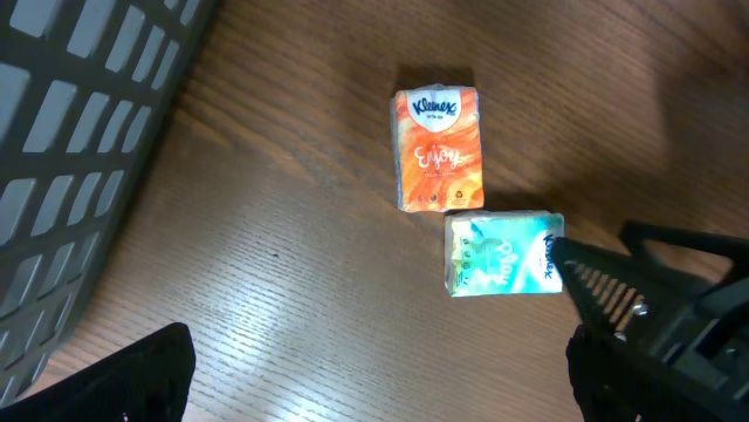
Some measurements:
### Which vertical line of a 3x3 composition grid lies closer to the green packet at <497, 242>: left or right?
Right

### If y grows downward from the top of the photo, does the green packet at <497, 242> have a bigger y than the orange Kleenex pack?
Yes

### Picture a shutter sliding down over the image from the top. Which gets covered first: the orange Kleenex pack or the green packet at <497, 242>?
The orange Kleenex pack

